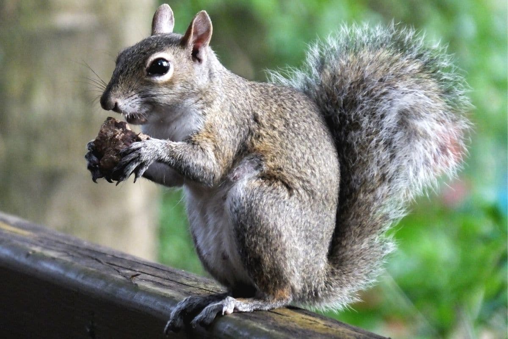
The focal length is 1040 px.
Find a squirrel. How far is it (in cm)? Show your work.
Pixel: (289, 156)
Opposite edges: (88, 168), (463, 144)
Apparent span = √((463 - 88)² + (168 - 144)²) = 376 px
True span ≈ 24.0 cm
Distance from the camera = focal length × true span / apparent span = 1040 × 24.0 / 376 = 66.4 cm
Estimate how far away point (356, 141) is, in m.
0.668
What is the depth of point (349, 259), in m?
0.667
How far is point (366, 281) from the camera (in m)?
0.672
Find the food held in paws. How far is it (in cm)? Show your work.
Pixel: (114, 144)
Opposite edges: (100, 170), (124, 121)
Apparent span = √((124 - 100)² + (170 - 121)²) = 55 px
True span ≈ 3.2 cm
Distance from the camera = focal length × true span / apparent span = 1040 × 3.2 / 55 = 60.5 cm
